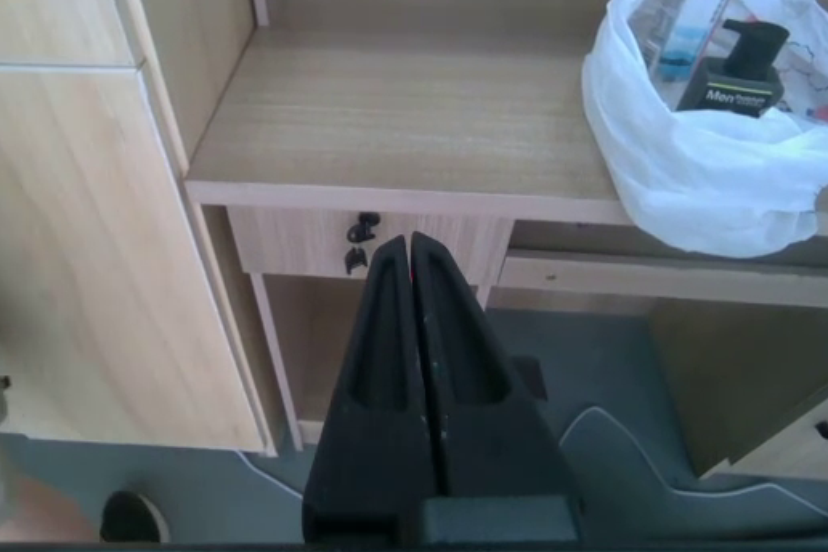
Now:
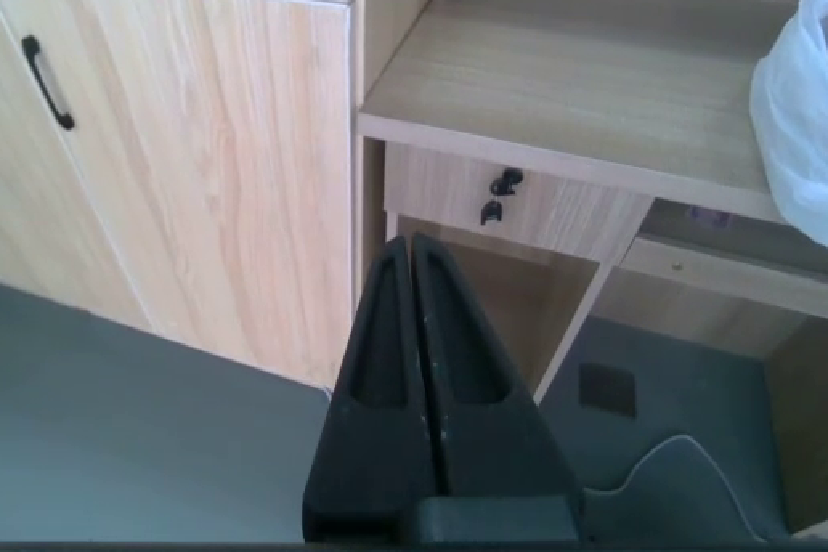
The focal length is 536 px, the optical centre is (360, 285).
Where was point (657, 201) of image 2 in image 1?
[517, 222]
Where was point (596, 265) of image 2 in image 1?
[475, 285]
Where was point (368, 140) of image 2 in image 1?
[206, 207]
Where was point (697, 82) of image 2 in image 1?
[533, 87]
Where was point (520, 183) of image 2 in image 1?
[379, 225]
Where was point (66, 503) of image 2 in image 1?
out of view
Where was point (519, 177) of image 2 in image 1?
[375, 219]
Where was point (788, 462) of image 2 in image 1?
[683, 412]
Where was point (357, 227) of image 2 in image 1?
[220, 294]
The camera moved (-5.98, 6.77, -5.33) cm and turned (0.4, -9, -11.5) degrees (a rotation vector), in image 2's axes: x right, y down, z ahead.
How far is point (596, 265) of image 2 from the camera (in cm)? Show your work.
Same point in image 1: (475, 285)
Lens distortion: small
Corrected for the turn = (475, 285) rotated by (-0.4, 9, 11.5) degrees = (564, 322)
Shift in y = 322 - 265 = 57 px
Pixels from centre = 322 - 285 = 37 px
Depth = (focal length · move down - pixels from centre · move ahead) / shift = (536 · 6.77 - 37 · (-5.33)) / 57 = (3628.72 - (-197.21)) / 57 = 3825.93 / 57 = 67.1 cm
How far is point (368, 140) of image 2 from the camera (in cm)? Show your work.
Same point in image 1: (206, 207)
Lens distortion: small
Corrected for the turn = (206, 207) rotated by (-0.4, 9, 11.5) degrees = (311, 193)
Shift in x = 311 - 368 = -57 px
Pixels from centre = 311 - 360 = -49 px
Depth = (focal length · move right - pixels from centre · move ahead) / shift = (536 · (-5.98) - (-49) · (-5.33)) / (-57) = (-3205.28 - 261.17) / (-57) = -3466.45 / (-57) = 60.8 cm
